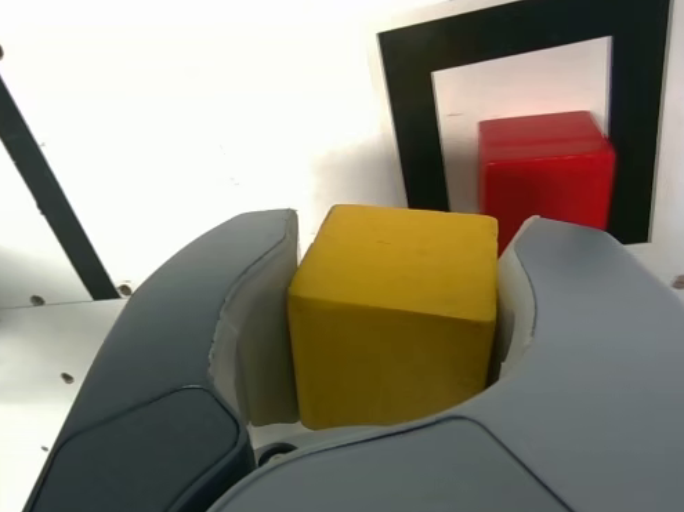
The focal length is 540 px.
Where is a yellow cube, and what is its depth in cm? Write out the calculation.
Location: (393, 289)
Endpoints: (289, 317), (495, 317)
Size in pixels = 495 - 289 = 206 px
Real size ≈ 3.9 cm
Distance = focal length · real size / size in pixels = 540 · 3.9 / 206 = 10.2 cm
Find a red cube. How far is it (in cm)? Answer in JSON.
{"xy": [546, 167], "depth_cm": 17.7}
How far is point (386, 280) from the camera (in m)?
0.11
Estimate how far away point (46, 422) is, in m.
0.40
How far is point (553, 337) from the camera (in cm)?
7.5
